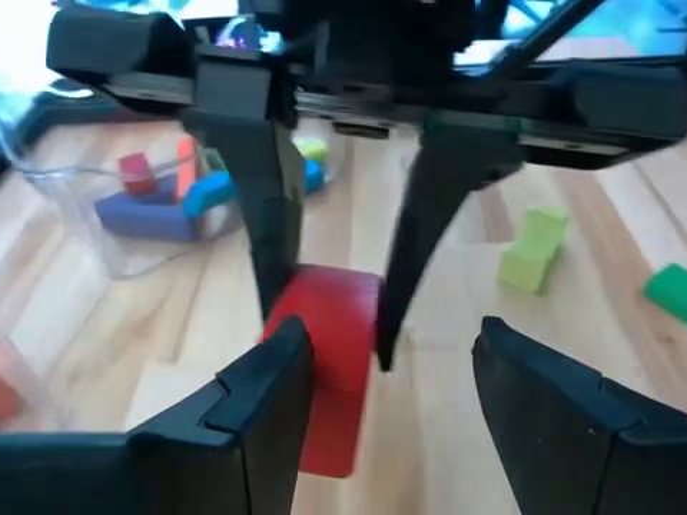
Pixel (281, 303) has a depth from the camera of 13.3 cm.
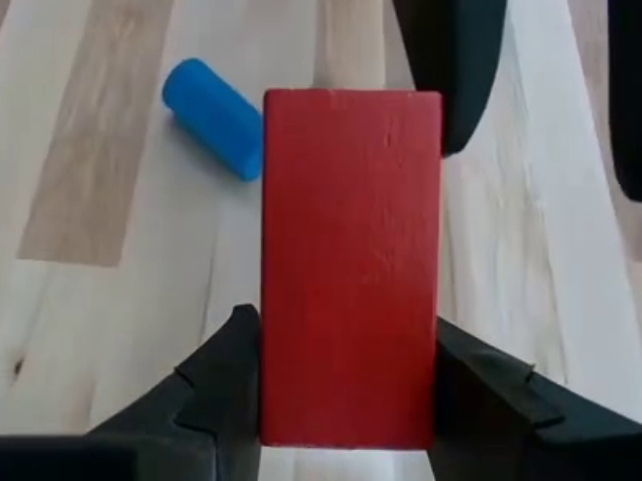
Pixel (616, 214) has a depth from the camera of 29.6 cm.
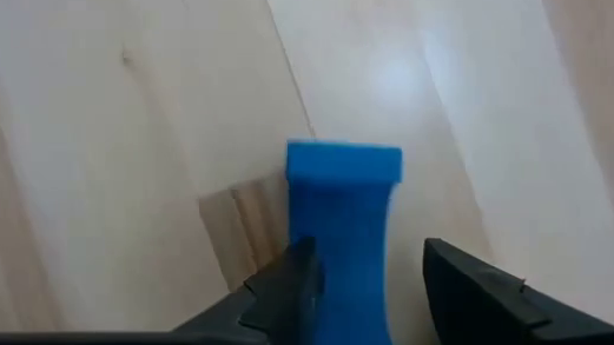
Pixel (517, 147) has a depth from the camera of 12.2 cm.
